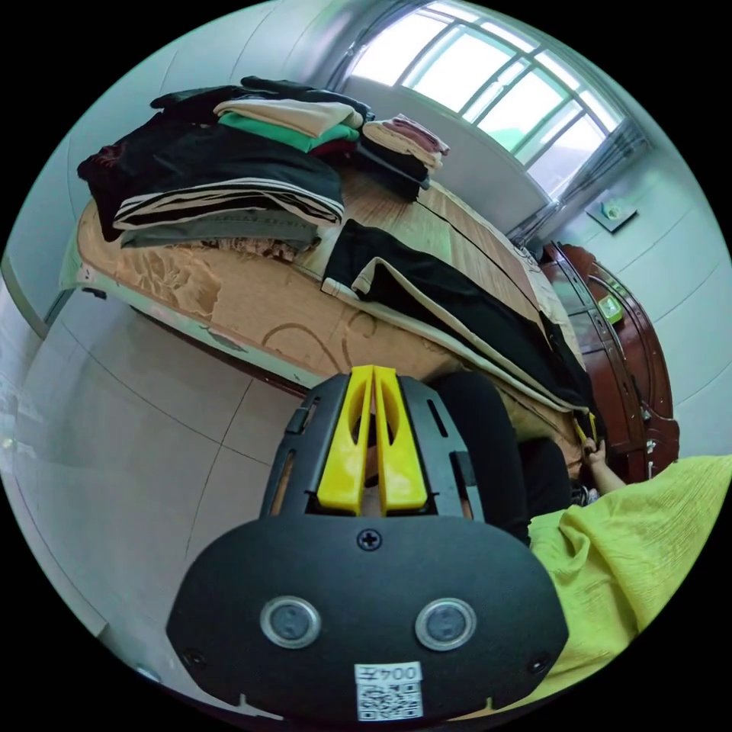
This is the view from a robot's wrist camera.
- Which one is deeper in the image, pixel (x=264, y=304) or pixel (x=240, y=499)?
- Pixel (x=240, y=499) is more distant.
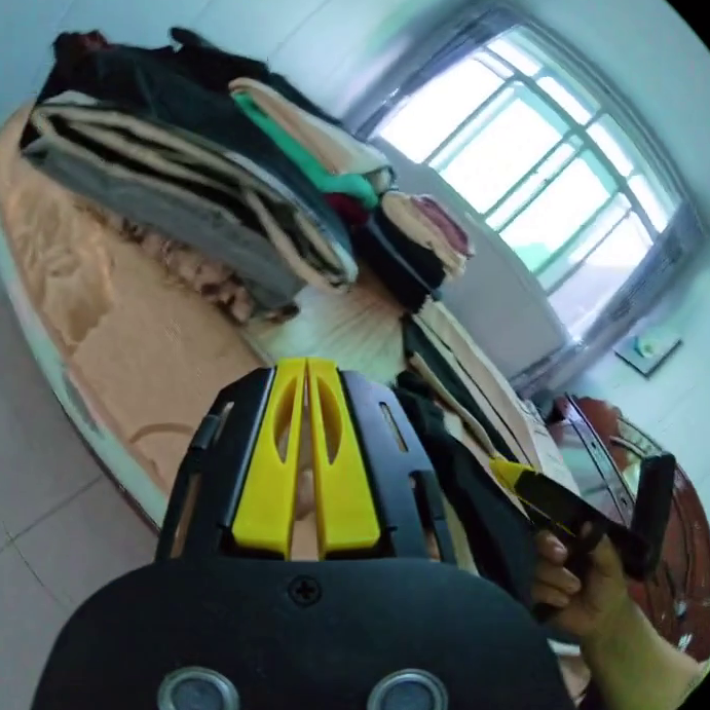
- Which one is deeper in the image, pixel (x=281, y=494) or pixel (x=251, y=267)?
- Pixel (x=251, y=267) is more distant.
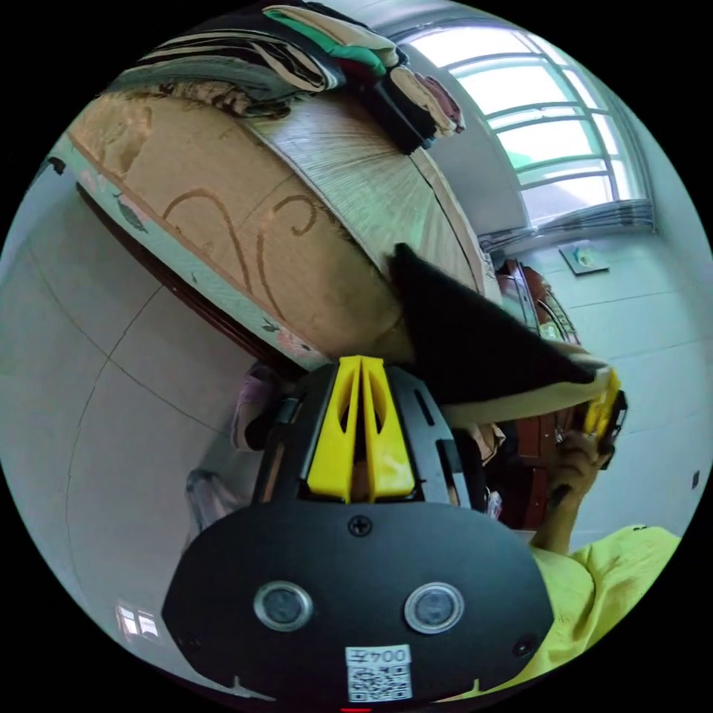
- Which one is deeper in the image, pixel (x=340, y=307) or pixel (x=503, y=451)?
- Pixel (x=503, y=451) is more distant.
